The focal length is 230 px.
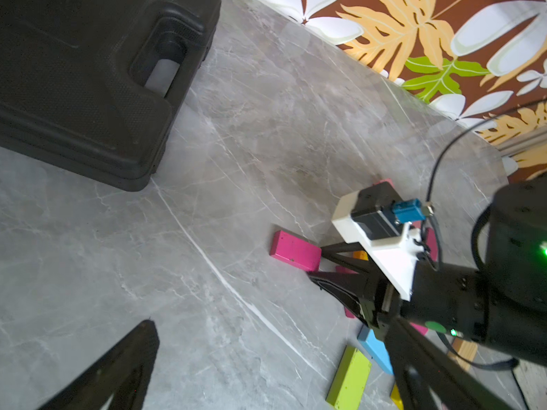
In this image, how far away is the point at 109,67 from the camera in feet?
0.595

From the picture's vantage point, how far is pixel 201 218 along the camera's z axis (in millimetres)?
249

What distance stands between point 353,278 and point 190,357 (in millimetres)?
166

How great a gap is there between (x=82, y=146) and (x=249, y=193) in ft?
0.529

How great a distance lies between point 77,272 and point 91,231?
0.032 meters

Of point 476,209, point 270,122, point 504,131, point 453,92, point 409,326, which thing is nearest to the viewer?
point 409,326

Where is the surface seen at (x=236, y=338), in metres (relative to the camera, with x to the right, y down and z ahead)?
(-0.037, 0.123, 0.234)

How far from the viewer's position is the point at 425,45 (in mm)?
478

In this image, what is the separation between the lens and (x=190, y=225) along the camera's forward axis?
0.793 feet

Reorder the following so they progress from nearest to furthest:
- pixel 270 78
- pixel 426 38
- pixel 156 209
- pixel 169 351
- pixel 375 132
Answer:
pixel 169 351, pixel 156 209, pixel 270 78, pixel 375 132, pixel 426 38

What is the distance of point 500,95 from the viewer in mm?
573

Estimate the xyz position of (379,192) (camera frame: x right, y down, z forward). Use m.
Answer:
(0.078, -0.009, 0.175)

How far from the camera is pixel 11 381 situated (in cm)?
16.1

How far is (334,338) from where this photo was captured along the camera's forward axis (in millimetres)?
284

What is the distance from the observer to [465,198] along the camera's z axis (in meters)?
0.530

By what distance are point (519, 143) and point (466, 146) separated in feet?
0.799

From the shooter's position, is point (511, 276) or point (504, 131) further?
point (504, 131)

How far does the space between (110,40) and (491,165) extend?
0.866m

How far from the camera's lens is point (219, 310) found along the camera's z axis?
0.767 ft

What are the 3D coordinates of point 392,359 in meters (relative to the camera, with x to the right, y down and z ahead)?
(0.046, 0.056, 0.093)

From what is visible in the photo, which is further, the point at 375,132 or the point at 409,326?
the point at 375,132

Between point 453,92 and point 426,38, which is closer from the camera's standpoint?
point 426,38

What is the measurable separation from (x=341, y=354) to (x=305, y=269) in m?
0.104
